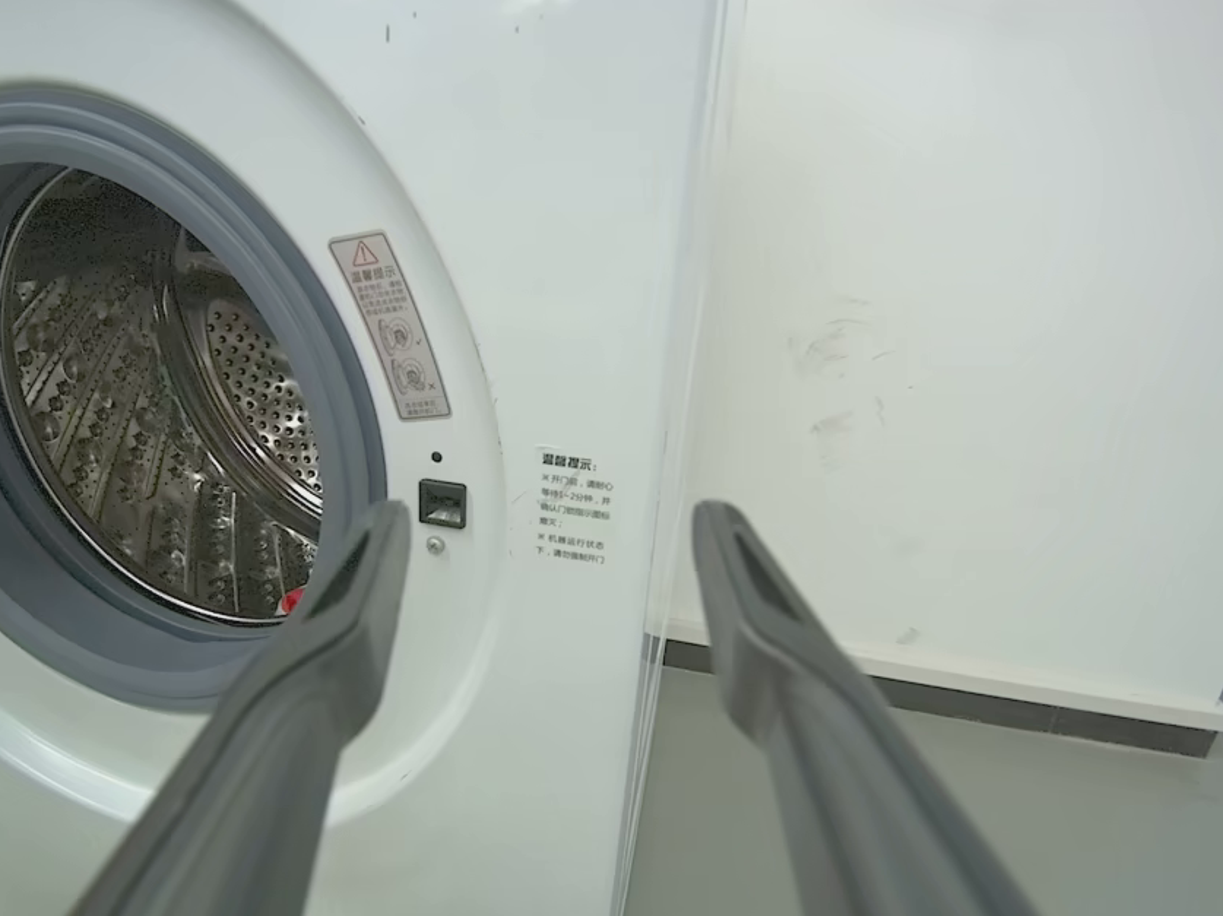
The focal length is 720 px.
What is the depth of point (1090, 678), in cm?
87.5
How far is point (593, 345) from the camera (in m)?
0.27
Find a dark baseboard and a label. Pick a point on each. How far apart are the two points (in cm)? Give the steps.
Dark baseboard: pixel (1016, 713), depth ≈ 91.1 cm
Label: pixel (366, 257), depth ≈ 30.5 cm
Gap in the image plane ≈ 78.6 cm
Depth gap = 91.1 − 30.5 = 60.6 cm
Total distance = √(gap in the image plane² + depth gap²) = √(78.6² + 60.6²) = 99.2 cm
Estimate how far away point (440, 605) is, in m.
0.36
